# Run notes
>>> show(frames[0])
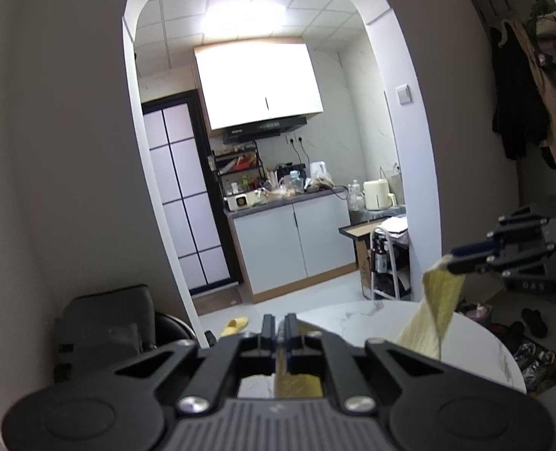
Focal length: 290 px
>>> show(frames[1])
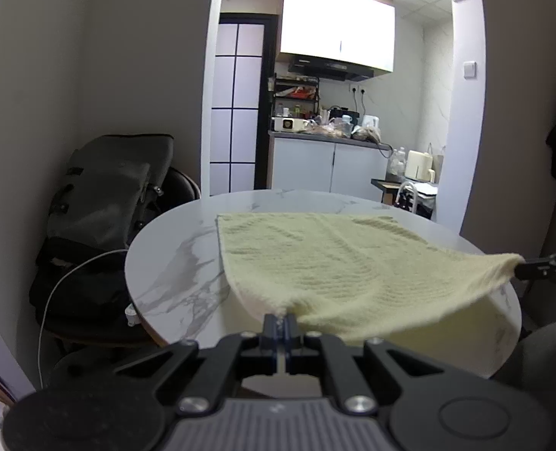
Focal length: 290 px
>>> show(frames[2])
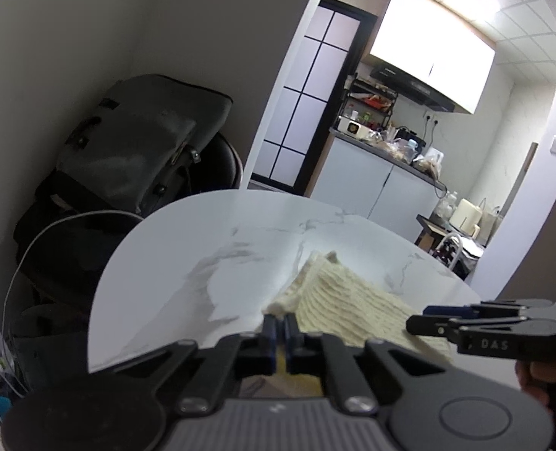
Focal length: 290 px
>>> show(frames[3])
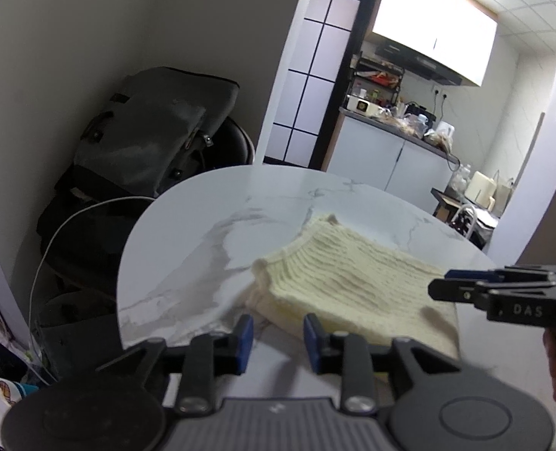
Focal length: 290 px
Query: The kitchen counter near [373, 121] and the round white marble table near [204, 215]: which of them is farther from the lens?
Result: kitchen counter
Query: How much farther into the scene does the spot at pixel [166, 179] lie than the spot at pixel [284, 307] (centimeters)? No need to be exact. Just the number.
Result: 45
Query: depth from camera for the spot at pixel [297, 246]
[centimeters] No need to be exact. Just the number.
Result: 23
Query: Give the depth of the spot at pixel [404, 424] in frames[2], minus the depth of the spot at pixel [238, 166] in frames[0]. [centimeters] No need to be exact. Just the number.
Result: -246
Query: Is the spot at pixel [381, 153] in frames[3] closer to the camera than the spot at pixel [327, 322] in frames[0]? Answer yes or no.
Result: No.
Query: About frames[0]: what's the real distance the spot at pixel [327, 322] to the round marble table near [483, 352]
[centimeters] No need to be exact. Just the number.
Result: 34
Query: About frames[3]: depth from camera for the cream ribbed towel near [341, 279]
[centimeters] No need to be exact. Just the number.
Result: 22
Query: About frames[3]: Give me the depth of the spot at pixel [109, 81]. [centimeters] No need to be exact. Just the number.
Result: 65
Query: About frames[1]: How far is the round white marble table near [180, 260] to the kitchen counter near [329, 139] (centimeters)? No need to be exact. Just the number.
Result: 202
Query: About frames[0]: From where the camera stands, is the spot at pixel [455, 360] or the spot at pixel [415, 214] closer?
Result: spot at pixel [455, 360]
